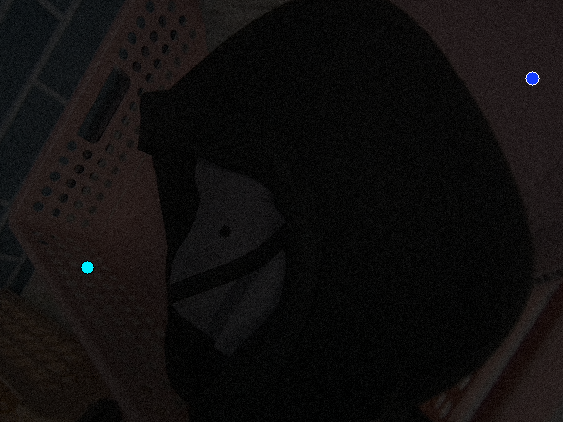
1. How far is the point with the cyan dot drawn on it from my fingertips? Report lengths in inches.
8.5 in
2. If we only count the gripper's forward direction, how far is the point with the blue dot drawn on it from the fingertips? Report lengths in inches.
1.9 in
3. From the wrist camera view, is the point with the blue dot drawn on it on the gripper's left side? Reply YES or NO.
NO
